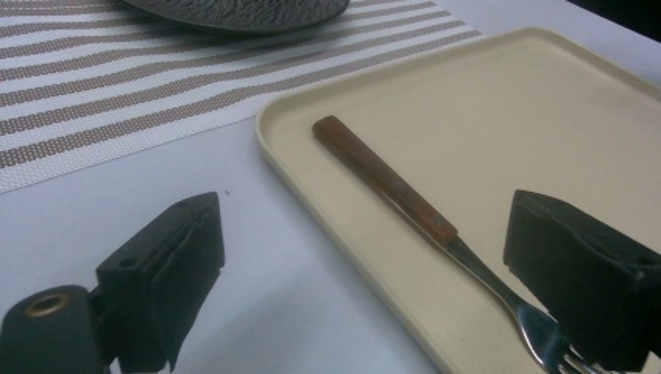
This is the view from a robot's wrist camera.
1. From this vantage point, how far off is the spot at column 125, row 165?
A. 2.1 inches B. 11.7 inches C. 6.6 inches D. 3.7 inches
C
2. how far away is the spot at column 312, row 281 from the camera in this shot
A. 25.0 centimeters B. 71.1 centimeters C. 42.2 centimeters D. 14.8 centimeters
D
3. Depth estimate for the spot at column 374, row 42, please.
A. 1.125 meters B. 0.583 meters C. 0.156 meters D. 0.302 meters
D
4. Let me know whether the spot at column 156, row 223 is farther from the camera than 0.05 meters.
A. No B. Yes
B
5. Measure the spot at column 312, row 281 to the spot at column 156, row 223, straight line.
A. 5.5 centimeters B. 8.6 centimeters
B
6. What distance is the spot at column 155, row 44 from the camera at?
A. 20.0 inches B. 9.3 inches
B
